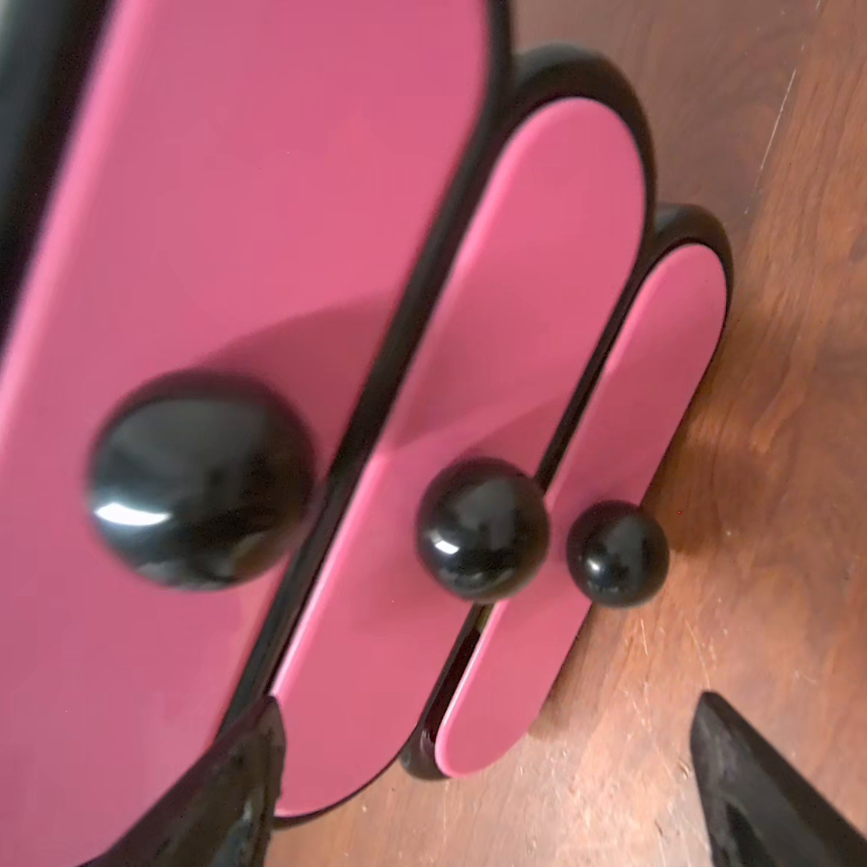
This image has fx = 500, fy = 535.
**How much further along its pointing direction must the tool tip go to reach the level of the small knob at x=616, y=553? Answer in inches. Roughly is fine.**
About 2 in along the axis.

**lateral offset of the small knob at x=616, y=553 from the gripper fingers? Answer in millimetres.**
Probably 35 mm right.

